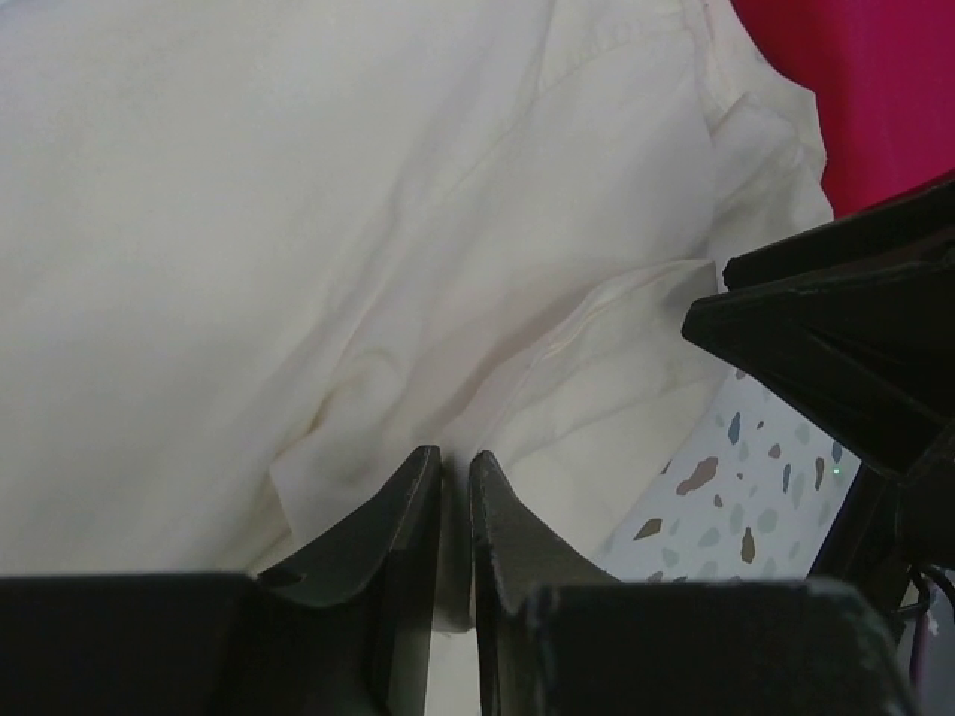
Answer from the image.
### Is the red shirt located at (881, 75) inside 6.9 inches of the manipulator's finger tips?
No.

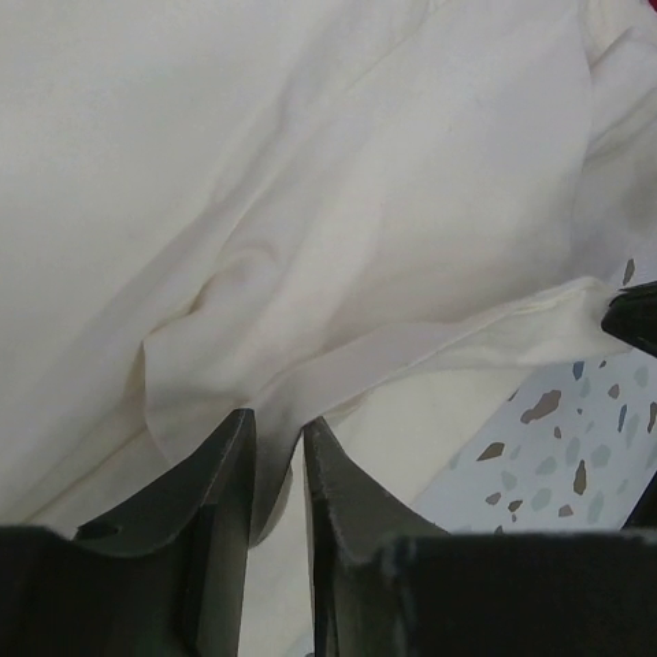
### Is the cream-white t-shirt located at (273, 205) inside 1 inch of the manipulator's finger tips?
No.

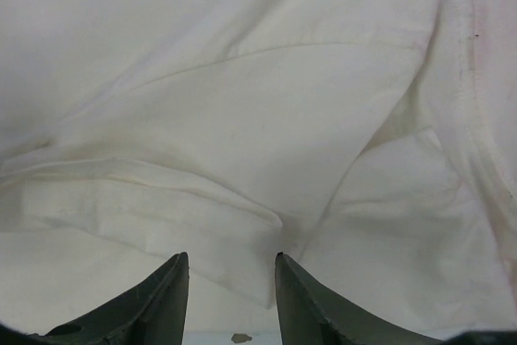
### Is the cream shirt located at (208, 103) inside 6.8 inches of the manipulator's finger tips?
Yes.

